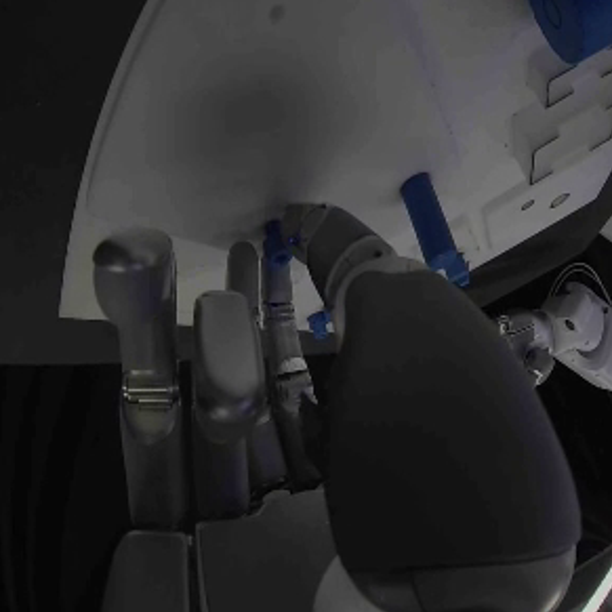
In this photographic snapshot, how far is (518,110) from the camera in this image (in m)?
0.108

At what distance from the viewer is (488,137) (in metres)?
0.124

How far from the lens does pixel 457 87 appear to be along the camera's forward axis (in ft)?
0.311

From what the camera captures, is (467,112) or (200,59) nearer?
(200,59)

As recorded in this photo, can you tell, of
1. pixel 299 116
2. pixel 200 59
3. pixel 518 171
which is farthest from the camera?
pixel 518 171

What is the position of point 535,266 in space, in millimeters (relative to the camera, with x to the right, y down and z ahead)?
(470, -72, 458)

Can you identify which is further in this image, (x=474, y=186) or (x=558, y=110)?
(x=474, y=186)

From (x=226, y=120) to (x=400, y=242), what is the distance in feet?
0.544

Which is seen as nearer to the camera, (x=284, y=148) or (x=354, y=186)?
(x=284, y=148)

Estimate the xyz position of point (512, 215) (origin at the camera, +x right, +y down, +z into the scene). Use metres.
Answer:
(0.180, -0.067, 0.202)

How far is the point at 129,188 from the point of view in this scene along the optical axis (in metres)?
0.083

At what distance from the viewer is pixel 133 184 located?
83 mm

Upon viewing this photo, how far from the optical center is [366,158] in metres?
0.108

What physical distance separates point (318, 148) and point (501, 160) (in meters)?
0.131

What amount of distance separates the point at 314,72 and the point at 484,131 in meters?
0.105

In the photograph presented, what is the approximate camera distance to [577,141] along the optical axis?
0.356ft

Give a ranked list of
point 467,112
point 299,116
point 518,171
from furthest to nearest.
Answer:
1. point 518,171
2. point 467,112
3. point 299,116

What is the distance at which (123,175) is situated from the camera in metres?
0.078

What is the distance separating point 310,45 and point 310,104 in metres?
0.017

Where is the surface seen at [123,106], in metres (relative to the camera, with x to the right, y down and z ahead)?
(-0.050, -0.043, 0.061)

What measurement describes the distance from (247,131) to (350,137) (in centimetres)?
3.8

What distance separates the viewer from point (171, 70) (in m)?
0.059
